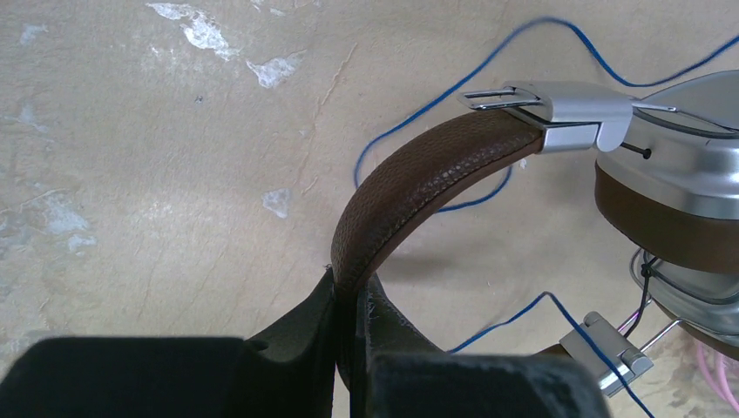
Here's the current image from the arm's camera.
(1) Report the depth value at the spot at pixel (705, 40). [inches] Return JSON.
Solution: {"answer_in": 9.2}
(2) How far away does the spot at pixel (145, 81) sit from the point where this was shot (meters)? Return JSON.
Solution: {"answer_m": 0.183}
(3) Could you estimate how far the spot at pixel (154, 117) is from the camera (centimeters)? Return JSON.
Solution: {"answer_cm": 18.9}
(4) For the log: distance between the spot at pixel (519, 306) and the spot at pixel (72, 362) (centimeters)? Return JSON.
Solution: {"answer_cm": 27.5}
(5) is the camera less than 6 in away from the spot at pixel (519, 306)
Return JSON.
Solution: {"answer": false}
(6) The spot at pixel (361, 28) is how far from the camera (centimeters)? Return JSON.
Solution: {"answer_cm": 19.4}
